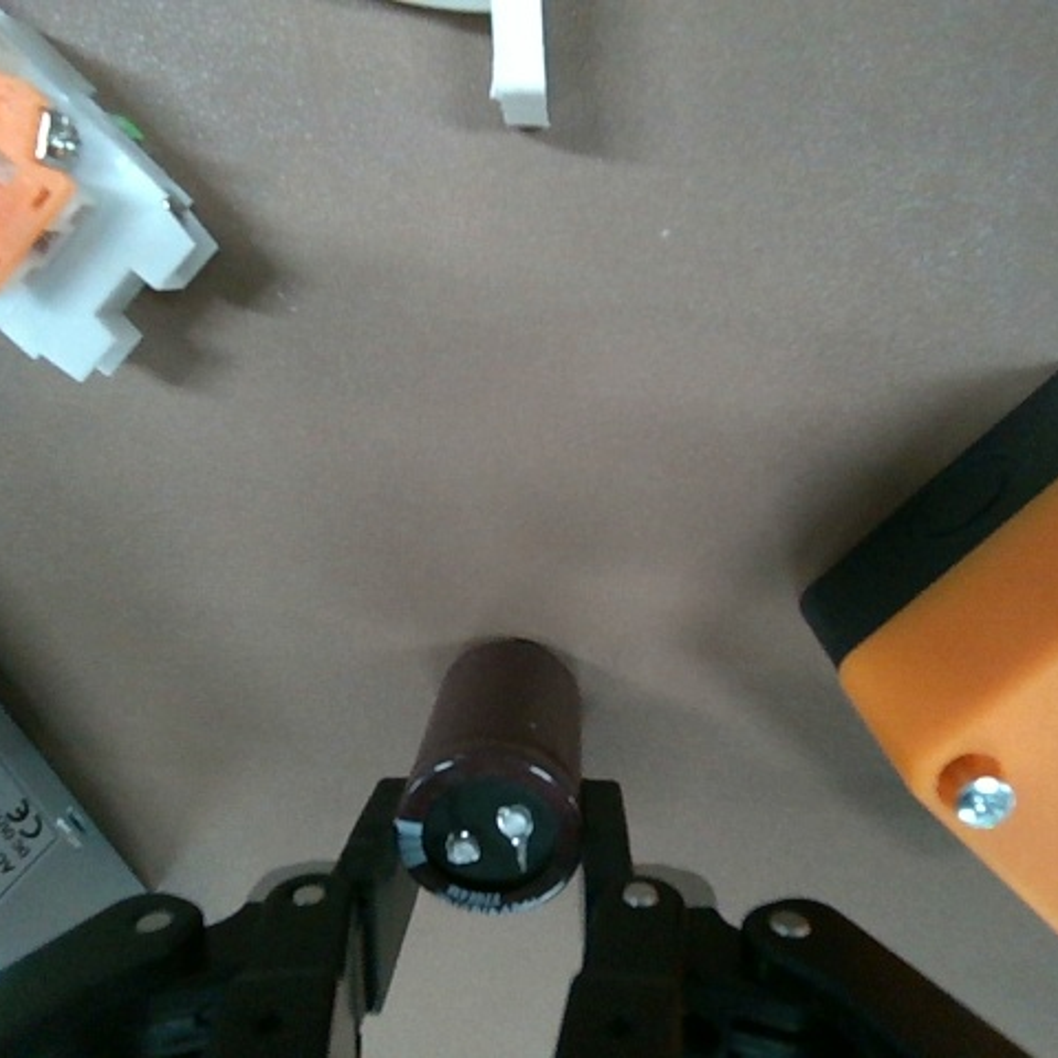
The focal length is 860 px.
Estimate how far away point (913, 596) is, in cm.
13.6
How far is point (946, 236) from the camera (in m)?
0.149
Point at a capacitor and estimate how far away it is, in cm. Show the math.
Pixel: (492, 776)
Edge pixels: (411, 774), (580, 774)
Size in pixels = 580 - 411 = 169 px
Actual size: about 2.7 cm
Distance from the camera = focal length * actual size / size in pixels = 860 * 2.7 / 169 = 13.7 cm
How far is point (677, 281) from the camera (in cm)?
15.3
